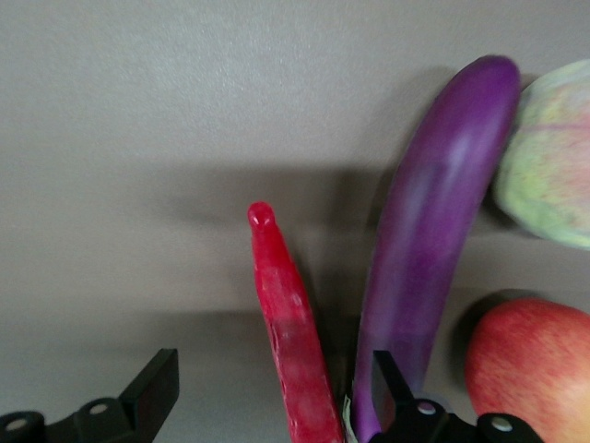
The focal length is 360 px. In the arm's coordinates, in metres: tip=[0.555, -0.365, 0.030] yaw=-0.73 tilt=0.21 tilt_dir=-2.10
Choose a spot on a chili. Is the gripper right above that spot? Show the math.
Chili: at (290, 346)
Where the gripper would land: (275, 338)
Gap right in the image ≈ 0.007 m
Gap up in the image ≈ -0.005 m
Image right, in the arm's axes = (cos(yaw), sin(yaw)) = (cos(-0.73), sin(-0.73)) = (0.745, -0.667)
Image up, in the arm's axes = (-sin(yaw), cos(yaw)) = (0.667, 0.745)
Move = gap right * image right + gap up * image up = 0.007 * (0.745, -0.667) + (-0.005) * (0.667, 0.745) = (0.002, -0.008) m
Target = tip + move = (0.555, -0.365) + (0.002, -0.008) = (0.557, -0.373) m
Distance to move = sqrt(0.002^2 + (-0.008)^2) = 0.008 m
Lined up (within 0.02 m)? 0.008 < 0.02, so yes
